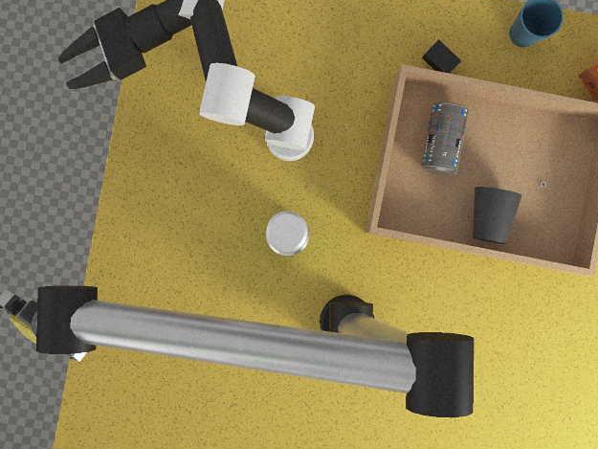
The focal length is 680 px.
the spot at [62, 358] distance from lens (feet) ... 7.0
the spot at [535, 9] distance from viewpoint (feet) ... 4.0
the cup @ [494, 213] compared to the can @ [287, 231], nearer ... can
